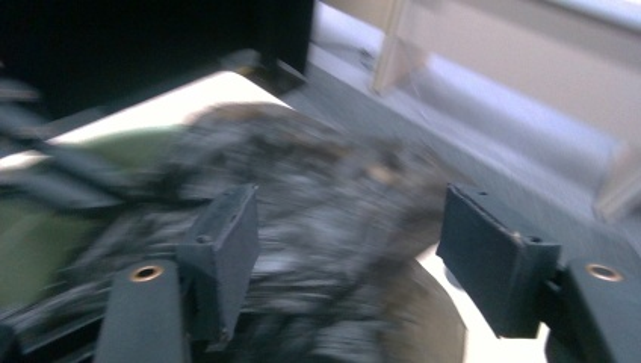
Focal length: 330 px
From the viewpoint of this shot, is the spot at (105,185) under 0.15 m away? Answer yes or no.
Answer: No.
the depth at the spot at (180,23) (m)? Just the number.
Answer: 1.30
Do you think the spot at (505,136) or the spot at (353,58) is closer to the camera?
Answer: spot at (505,136)
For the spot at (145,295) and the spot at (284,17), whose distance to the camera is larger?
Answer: spot at (284,17)
